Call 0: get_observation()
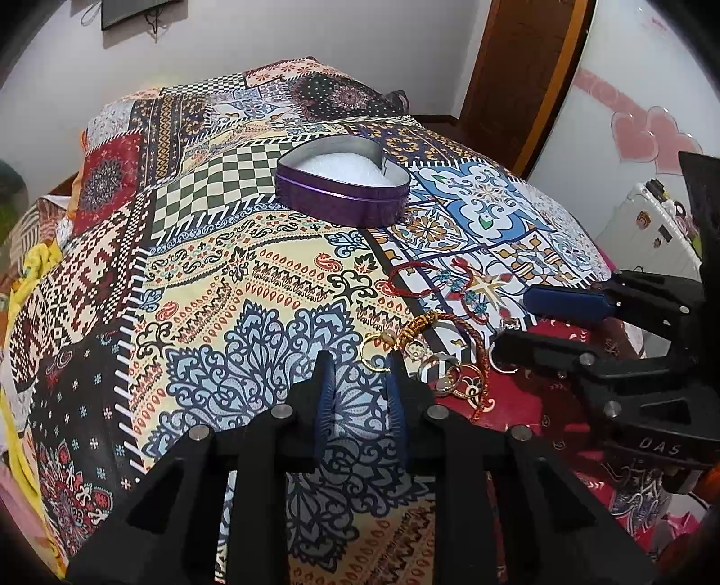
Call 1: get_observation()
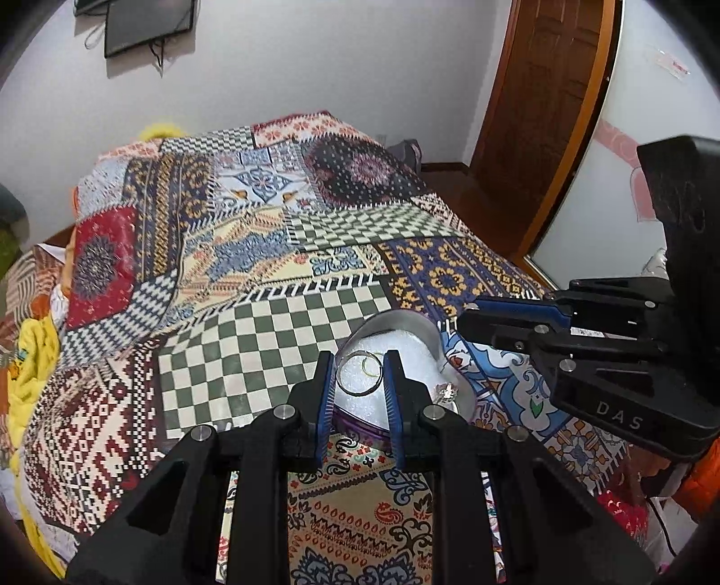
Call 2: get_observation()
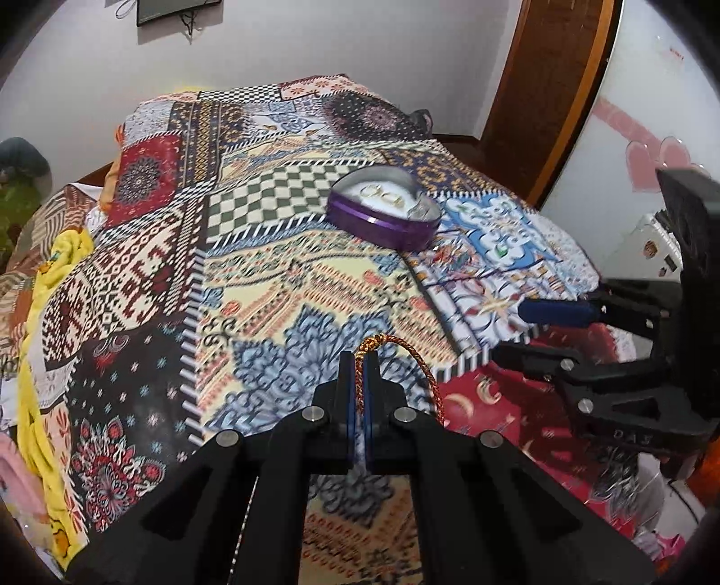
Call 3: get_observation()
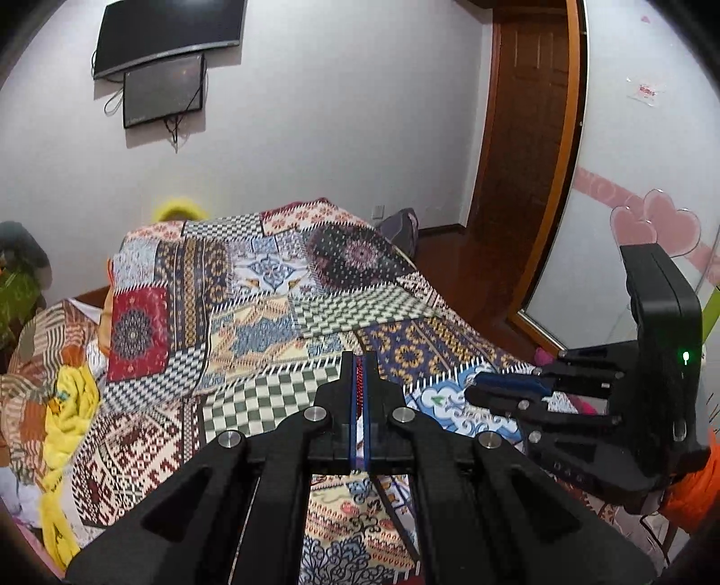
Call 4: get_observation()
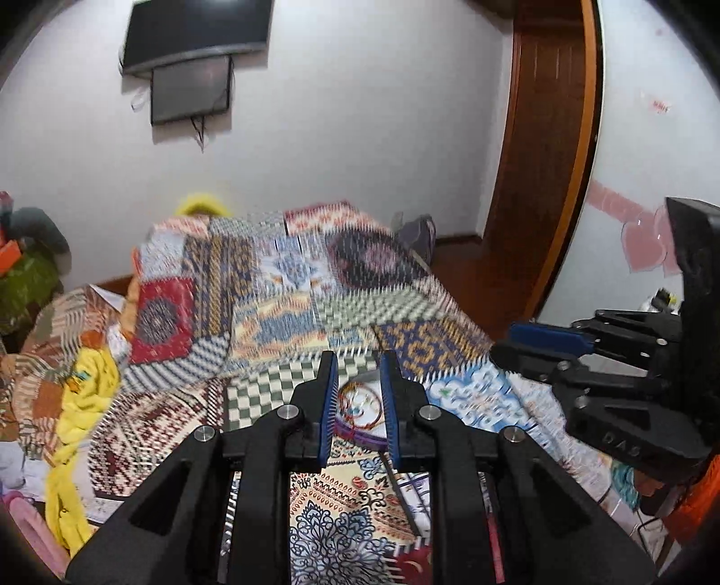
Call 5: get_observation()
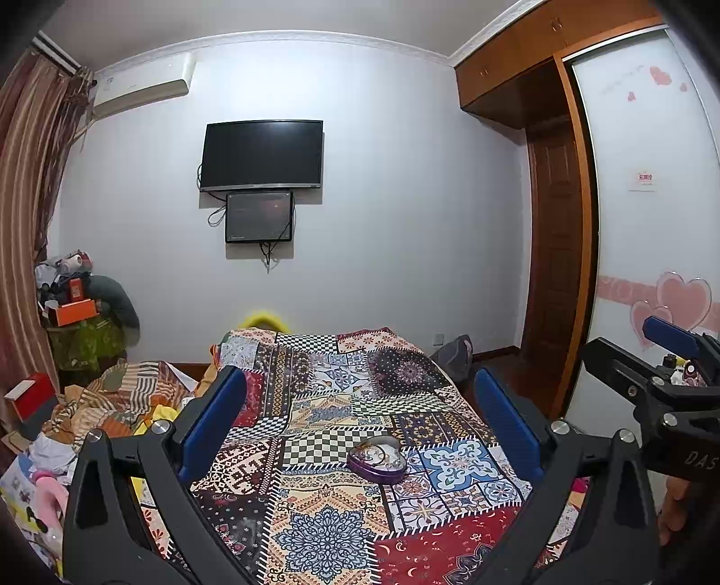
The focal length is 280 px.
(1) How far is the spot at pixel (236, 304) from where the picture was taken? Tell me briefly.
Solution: 61.8 inches or so.
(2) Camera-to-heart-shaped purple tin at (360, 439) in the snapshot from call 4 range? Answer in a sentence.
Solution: The camera is 10.1 inches from the heart-shaped purple tin at (360, 439) in the snapshot from call 4.
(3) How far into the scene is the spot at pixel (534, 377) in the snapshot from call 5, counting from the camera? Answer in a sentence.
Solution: It's 69.0 inches away.
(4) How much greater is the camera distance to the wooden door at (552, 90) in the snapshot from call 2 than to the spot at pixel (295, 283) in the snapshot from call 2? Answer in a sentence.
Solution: The wooden door at (552, 90) in the snapshot from call 2 is farther by 35.1 inches.
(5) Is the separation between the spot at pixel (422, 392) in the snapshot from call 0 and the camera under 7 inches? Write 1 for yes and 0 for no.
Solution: 1
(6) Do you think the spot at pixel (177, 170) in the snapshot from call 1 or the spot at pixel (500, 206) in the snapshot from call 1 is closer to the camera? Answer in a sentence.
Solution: The spot at pixel (177, 170) in the snapshot from call 1 is closest.
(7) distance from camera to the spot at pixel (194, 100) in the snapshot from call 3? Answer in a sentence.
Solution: Its depth is about 32.7 inches.
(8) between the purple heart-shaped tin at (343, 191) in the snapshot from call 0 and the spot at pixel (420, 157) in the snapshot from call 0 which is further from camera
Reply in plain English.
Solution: Probably the spot at pixel (420, 157) in the snapshot from call 0.
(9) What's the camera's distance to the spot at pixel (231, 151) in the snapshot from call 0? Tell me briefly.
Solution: 9.1 inches or so.
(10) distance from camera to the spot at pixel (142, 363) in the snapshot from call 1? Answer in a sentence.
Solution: I'd say 6.5 inches.
